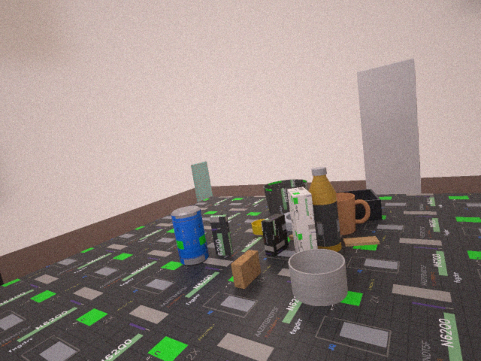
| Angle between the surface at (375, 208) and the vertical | 0° |
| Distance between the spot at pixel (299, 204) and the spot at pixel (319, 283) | 5.9 inches |
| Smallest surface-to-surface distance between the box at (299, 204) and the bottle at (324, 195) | 0.3 inches |
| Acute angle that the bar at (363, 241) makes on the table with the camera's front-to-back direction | 78° |
